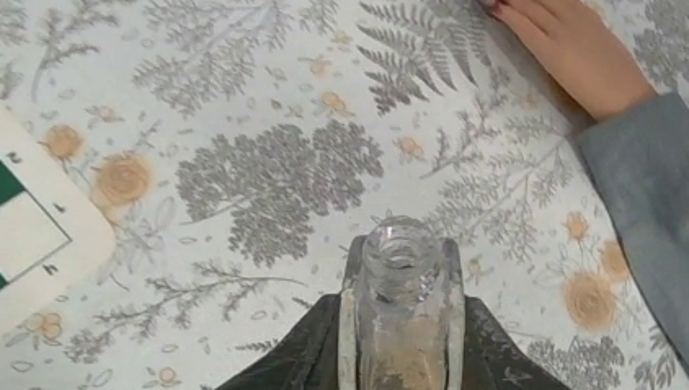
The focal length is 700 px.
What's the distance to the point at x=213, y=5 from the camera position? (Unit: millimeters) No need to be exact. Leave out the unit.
475
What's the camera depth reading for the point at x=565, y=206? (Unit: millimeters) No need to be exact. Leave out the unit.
489
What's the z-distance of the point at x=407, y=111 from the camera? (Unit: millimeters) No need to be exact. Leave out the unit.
484
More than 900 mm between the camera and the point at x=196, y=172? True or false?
false
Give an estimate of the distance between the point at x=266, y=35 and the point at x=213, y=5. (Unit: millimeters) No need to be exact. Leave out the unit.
39
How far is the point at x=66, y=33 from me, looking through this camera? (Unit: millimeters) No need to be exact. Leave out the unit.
441
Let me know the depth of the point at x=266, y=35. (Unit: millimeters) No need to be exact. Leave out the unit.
478
